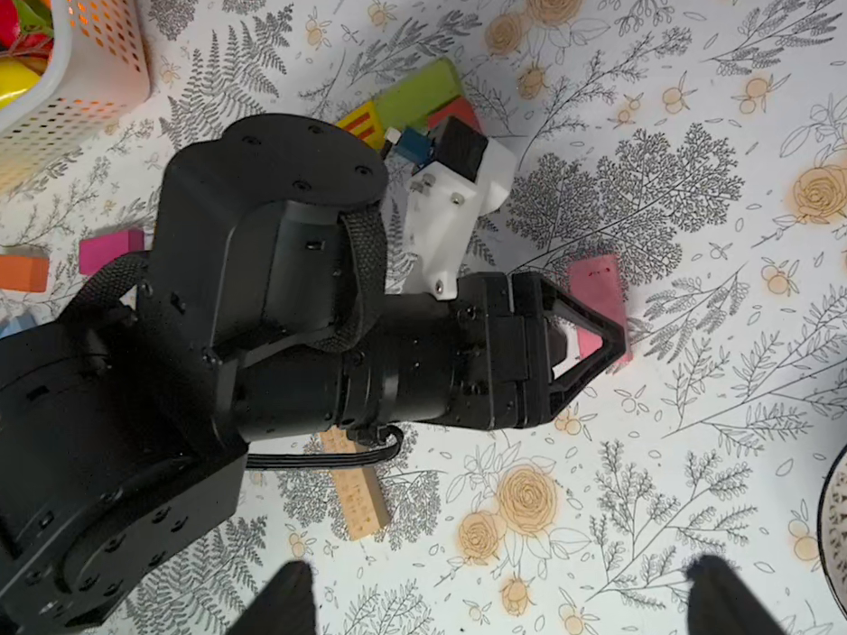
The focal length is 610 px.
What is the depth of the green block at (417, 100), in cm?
42.7
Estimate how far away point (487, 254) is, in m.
0.41
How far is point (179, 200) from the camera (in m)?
0.19
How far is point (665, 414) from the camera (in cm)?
35.5
